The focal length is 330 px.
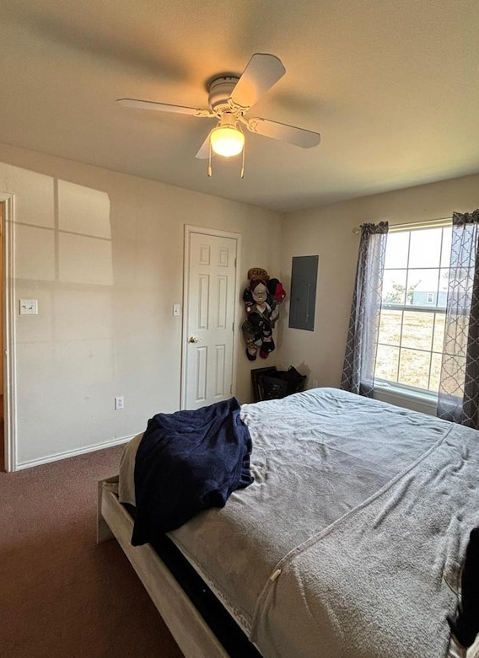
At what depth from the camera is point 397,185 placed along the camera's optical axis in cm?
291

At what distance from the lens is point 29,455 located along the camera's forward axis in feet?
8.76

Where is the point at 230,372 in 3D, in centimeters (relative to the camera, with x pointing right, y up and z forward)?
(-10, -51, 390)

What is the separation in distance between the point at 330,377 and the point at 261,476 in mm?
2358

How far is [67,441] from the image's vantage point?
2.85m

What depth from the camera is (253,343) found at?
3979 mm

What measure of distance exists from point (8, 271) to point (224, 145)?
76.5 inches

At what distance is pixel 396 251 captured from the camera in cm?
312

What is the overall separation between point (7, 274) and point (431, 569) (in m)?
2.92

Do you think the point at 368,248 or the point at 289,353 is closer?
the point at 368,248

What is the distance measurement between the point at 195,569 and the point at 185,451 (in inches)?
17.0

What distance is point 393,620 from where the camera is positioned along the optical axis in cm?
86

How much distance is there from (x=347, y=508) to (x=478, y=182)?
266 centimetres

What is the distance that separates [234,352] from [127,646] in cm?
272

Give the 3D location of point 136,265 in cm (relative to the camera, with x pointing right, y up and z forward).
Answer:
(-96, 59, 304)

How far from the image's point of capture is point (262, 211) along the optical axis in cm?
391

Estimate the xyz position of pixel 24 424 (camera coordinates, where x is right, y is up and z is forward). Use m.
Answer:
(-1.69, -0.74, 2.62)

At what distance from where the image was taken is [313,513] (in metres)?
1.25

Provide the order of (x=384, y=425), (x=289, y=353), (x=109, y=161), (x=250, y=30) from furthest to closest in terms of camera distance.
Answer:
(x=289, y=353) → (x=109, y=161) → (x=384, y=425) → (x=250, y=30)

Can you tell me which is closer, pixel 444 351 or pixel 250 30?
pixel 250 30

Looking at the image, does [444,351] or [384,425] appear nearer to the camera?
[384,425]

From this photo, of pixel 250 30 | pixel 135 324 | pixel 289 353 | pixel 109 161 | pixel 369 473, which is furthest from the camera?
pixel 289 353

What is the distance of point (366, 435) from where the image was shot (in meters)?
1.95
